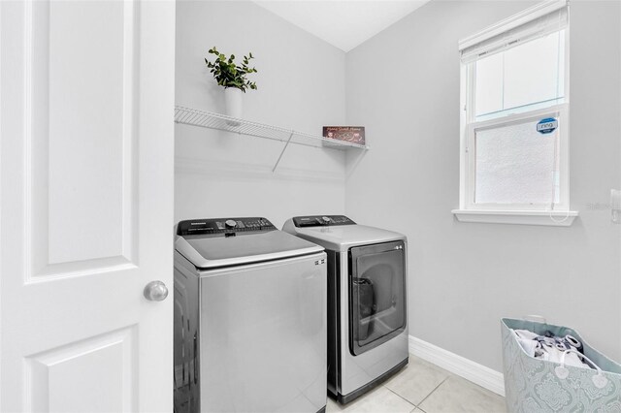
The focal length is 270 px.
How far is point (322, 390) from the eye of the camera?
1468mm

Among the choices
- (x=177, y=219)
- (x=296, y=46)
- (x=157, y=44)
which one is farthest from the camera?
(x=296, y=46)

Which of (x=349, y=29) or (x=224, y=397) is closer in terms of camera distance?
(x=224, y=397)

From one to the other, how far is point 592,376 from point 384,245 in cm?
104

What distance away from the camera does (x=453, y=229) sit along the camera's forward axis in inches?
73.7

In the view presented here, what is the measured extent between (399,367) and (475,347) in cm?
53

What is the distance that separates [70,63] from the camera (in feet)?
2.37

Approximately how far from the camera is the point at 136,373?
33.0 inches

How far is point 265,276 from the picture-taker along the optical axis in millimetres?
1223

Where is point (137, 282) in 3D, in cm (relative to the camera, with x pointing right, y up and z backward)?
(-55, -24, -84)

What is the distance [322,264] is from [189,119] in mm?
1247

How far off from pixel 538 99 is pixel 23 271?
2.40 metres

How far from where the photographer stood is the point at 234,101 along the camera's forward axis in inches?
68.3

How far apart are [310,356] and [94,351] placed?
0.97 m

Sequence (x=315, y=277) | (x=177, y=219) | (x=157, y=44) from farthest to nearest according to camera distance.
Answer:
(x=177, y=219) > (x=315, y=277) > (x=157, y=44)

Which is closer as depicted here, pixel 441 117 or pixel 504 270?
pixel 504 270

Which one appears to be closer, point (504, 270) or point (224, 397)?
point (224, 397)

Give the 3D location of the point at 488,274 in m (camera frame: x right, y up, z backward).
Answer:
(1.15, -0.44, -1.71)

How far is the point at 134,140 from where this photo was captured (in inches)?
33.2

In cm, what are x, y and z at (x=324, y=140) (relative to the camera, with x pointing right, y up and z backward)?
(11, 54, -217)

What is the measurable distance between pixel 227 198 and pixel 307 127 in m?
0.98

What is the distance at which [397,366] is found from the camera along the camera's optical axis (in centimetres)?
185

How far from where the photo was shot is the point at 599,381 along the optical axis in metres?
1.01
